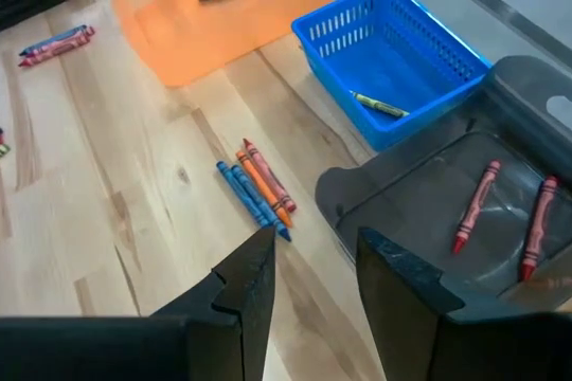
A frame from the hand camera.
Laterally, the grey bin near (x=547, y=168) lies away from the gripper tips by 20.1 centimetres to the right.
To be level with the grey bin near (x=547, y=168), the gripper must still advance 17.5 centimetres.
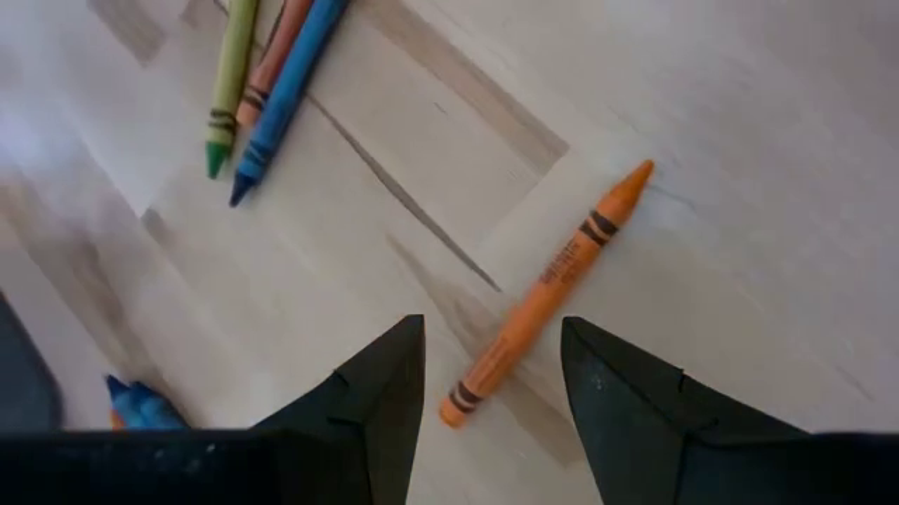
Laterally, the orange crayon near (x=548, y=293) lies away from the gripper tips by 1.6 centimetres to the right.
To be level with the orange crayon near (x=548, y=293), the gripper must still advance 1.8 centimetres.
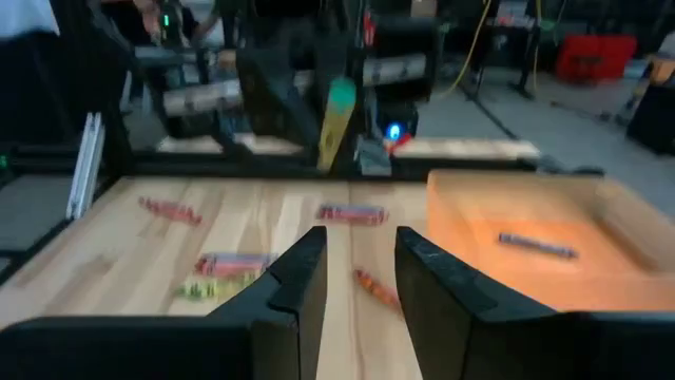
Laterally, the crayon end-on near (x=379, y=288) lies away from the gripper tips by 3.5 centimetres to the right.
To be level with the crayon end-on near (x=379, y=288), the gripper must still advance 20.9 centimetres.
